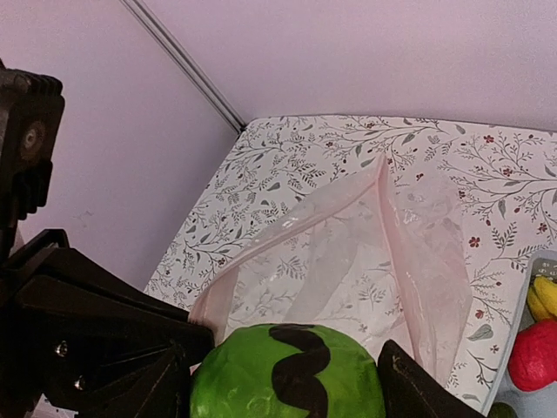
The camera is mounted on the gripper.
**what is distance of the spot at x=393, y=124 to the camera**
Its depth is about 534 mm.

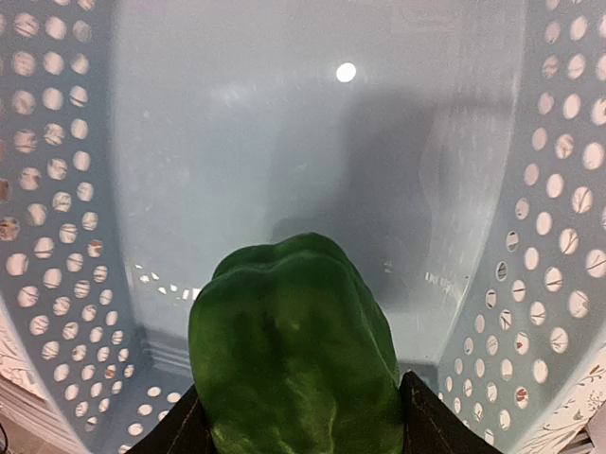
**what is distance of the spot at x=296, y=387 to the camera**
Its depth is about 67 mm.

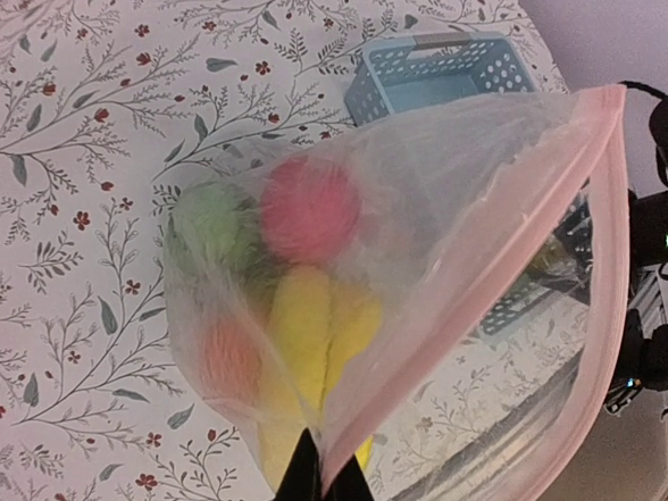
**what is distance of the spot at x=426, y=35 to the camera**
Its depth is about 340 mm.

